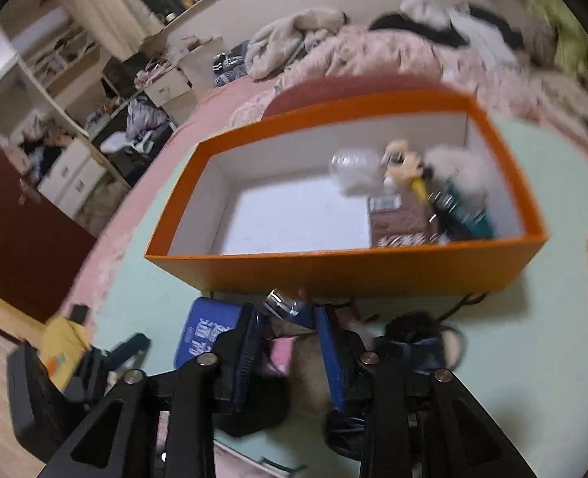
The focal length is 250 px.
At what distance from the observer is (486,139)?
0.446 ft

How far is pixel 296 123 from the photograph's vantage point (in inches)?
8.15

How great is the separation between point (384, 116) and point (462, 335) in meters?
0.180

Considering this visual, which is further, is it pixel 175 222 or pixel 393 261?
pixel 175 222

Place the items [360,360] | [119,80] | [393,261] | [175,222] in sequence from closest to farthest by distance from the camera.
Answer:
[360,360] < [393,261] < [175,222] < [119,80]

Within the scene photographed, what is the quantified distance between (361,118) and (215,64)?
57.41 inches

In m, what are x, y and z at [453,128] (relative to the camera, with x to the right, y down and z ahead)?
(0.142, -0.099, 0.172)

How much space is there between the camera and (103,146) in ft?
4.328

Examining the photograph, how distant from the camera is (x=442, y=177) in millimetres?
169

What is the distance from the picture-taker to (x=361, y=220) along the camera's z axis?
0.201m

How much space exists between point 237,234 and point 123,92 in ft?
7.371

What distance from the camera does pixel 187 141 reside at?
2.901ft

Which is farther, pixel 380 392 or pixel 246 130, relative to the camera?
pixel 246 130

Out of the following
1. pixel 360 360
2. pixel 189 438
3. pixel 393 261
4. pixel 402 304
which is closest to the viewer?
pixel 189 438

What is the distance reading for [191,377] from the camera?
2.60 inches

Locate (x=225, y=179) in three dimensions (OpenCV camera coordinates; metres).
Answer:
(-0.078, -0.068, 0.271)

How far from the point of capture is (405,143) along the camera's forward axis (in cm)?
19.1

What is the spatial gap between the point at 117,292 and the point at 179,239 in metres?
0.183

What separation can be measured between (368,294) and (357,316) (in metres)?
0.017

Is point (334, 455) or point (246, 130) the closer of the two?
point (334, 455)

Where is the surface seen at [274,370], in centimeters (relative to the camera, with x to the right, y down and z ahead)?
(-1.0, 6.9, 11.8)

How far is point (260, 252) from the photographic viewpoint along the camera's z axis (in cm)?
22.0

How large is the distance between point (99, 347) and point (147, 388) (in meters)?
0.298
